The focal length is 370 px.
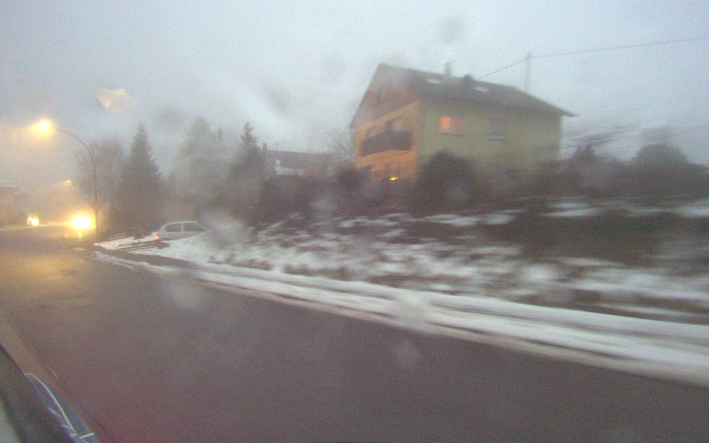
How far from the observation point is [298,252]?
10.5 meters

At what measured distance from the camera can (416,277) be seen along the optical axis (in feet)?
24.7

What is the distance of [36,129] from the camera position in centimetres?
237

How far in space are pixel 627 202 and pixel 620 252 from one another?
3.19 ft

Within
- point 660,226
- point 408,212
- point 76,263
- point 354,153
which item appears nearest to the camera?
point 660,226

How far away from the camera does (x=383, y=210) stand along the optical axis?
10.0 m

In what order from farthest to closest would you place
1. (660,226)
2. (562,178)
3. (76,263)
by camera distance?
1. (76,263)
2. (562,178)
3. (660,226)

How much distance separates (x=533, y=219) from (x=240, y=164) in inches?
1087

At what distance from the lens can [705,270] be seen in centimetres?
510

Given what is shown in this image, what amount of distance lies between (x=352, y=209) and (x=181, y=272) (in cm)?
509

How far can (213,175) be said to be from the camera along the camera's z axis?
214 feet

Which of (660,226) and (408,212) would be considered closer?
(660,226)

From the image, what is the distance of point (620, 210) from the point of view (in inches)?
242

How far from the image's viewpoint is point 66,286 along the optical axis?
30.2ft

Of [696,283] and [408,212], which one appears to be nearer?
[696,283]

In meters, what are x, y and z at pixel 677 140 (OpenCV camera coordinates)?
(5.51, -1.30, 6.20)

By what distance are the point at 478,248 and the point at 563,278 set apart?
173cm

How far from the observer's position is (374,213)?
1001 centimetres

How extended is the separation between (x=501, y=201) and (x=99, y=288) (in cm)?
945

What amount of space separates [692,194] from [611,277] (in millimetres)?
1963

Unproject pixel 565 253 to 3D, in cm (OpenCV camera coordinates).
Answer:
(369, 56, 629)

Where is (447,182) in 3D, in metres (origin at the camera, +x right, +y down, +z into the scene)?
(2.35, -0.88, 8.77)
